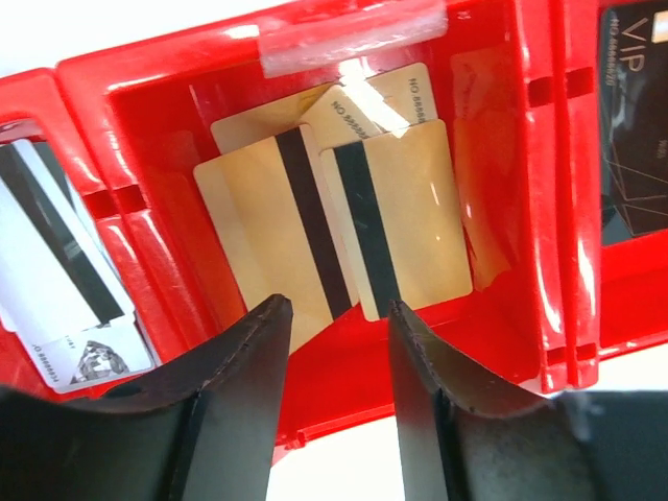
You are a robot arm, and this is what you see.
**Looking from the gripper camera, is the dark bluish VIP card @ x=660, y=33 or the tan-gold card @ x=389, y=171 the one closer to the fingertips?**
The tan-gold card.

**Would the gold card @ x=270, y=119 need to move right or left in this photo to end up aligned with the gripper?**
Right.

**In the photo, compared with the dark bluish VIP card @ x=660, y=33, is the gold card @ x=270, y=119 down or up?**
Down.

